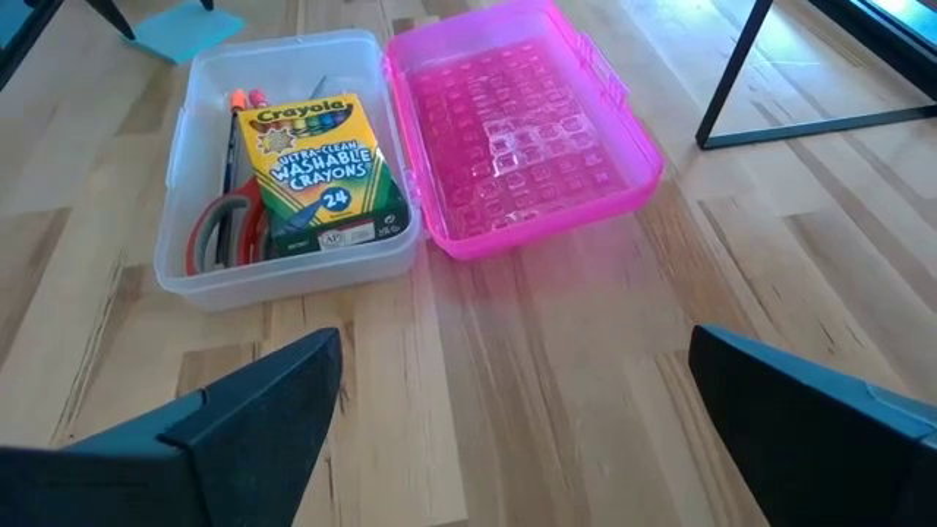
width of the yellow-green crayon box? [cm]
roughly 6.7 centimetres

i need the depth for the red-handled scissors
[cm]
roughly 26.6 centimetres

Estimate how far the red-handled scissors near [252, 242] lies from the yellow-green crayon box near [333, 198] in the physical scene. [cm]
roughly 5.7 centimetres

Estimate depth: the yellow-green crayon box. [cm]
roughly 25.1 centimetres

